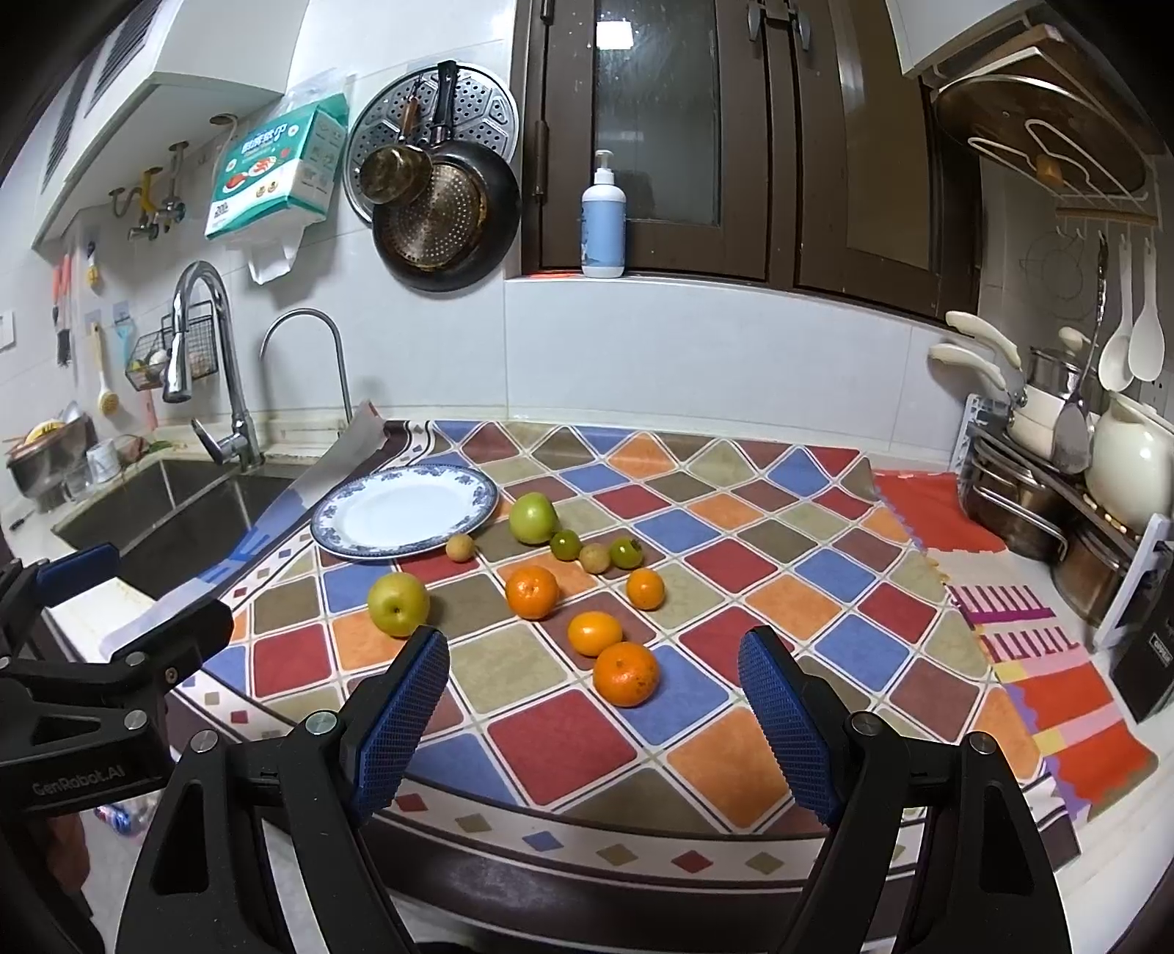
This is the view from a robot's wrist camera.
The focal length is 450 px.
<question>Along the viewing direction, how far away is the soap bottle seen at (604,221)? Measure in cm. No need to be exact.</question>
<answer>Roughly 51 centimeters from the viewpoint.</answer>
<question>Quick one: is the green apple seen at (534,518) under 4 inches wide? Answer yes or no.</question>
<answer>Yes.</answer>
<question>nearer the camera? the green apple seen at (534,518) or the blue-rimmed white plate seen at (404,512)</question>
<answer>The green apple.</answer>
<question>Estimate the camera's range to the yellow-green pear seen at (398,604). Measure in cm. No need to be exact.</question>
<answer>30 centimeters, roughly.</answer>
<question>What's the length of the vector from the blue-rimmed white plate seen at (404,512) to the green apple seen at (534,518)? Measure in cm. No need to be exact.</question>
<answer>That's roughly 17 centimeters.</answer>
